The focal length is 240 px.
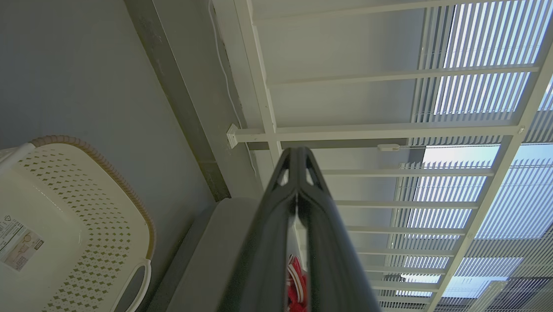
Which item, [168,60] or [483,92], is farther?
[483,92]

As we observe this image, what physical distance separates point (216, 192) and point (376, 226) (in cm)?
90.0

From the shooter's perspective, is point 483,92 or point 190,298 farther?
point 483,92

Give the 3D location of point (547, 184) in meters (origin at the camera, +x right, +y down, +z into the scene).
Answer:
(1.270, 0.141, 1.023)

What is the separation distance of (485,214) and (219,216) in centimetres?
110.5

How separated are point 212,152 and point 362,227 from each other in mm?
910

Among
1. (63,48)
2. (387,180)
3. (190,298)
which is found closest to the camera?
(63,48)

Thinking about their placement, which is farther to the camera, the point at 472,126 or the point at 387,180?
the point at 387,180

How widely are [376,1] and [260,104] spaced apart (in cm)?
53.6

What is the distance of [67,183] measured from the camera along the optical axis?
39.1cm

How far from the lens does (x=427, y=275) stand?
1498mm

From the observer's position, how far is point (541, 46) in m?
0.58

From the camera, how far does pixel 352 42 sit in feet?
2.87

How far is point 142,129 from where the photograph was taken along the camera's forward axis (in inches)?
24.33

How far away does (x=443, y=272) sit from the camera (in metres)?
1.40

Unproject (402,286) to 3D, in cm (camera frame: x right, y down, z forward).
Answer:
(84.3, 87.3, 160.2)

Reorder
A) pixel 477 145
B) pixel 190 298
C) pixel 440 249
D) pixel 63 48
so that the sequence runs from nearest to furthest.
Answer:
pixel 63 48, pixel 190 298, pixel 477 145, pixel 440 249

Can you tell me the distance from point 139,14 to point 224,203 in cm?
56.0

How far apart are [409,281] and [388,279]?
0.441ft

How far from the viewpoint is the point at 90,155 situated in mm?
345

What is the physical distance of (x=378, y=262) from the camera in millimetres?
1516

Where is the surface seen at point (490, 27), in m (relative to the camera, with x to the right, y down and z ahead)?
(0.628, -0.374, 0.633)

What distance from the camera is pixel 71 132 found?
0.45 m
